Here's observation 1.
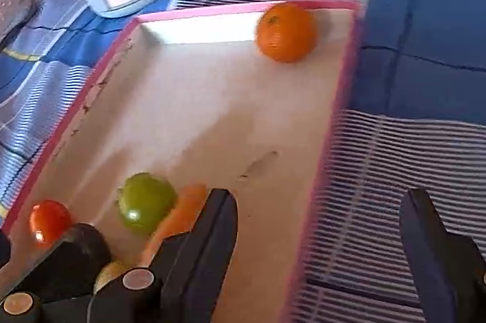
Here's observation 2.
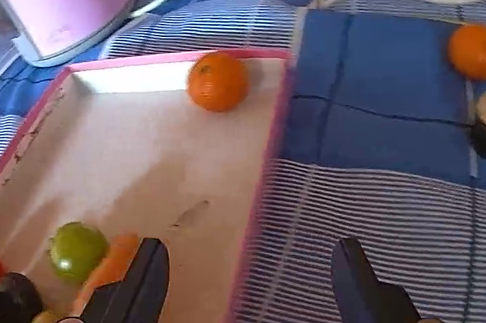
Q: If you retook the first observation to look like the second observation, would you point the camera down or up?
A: up
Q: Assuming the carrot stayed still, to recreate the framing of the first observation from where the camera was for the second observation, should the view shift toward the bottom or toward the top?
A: toward the bottom
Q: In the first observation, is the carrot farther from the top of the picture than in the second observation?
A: no
